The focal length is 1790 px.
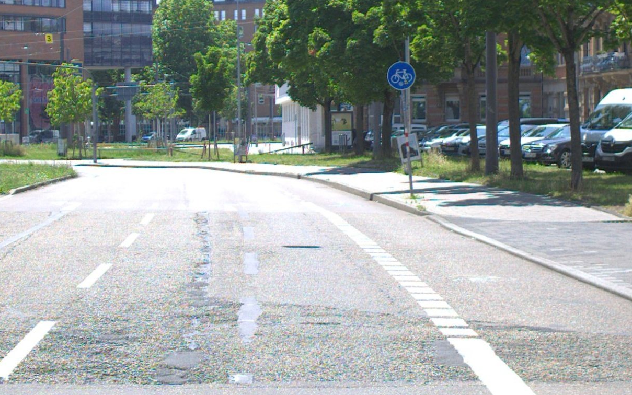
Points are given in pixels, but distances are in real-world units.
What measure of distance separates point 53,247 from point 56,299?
251 inches

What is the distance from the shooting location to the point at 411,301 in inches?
624

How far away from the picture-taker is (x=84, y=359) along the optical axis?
11886 mm

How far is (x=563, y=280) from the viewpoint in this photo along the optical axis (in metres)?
18.2

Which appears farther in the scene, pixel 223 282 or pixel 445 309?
pixel 223 282

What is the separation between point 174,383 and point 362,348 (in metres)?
2.03

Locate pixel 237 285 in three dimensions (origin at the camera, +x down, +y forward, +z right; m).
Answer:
(0.82, 16.84, -0.74)

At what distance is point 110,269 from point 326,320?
4.84 metres

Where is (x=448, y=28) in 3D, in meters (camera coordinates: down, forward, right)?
(-5.04, 53.92, 3.97)

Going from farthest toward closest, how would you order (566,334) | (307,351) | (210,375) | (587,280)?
(587,280), (566,334), (307,351), (210,375)

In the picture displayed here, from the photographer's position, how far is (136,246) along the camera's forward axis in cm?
2200

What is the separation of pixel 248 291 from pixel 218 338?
339 cm

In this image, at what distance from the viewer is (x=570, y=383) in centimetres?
1097

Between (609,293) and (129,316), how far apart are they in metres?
5.04

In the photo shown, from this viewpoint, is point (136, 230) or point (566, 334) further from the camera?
point (136, 230)

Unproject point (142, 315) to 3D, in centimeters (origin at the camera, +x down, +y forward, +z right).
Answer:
(94, 1433, -139)

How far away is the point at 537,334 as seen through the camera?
13621 mm

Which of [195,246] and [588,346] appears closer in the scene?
[588,346]

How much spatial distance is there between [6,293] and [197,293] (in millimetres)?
1710

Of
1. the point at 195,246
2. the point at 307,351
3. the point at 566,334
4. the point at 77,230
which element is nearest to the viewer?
the point at 307,351

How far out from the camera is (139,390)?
10.6m

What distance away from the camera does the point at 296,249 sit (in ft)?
72.6

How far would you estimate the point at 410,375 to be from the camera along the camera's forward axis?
11175 millimetres
